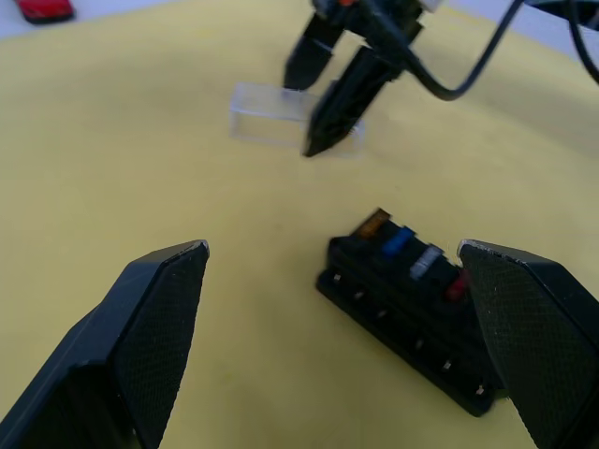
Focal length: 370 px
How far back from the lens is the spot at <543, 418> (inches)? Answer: 2.7 inches
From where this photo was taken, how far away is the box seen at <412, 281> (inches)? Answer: 6.8 inches
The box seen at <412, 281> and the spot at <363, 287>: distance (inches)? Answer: 1.0 inches
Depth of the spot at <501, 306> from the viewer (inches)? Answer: 3.3 inches
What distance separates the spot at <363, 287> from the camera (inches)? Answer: 7.3 inches
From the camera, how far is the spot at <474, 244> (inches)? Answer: 3.9 inches
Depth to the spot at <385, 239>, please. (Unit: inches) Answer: 7.5 inches
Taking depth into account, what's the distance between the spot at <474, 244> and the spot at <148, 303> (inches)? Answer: 3.2 inches
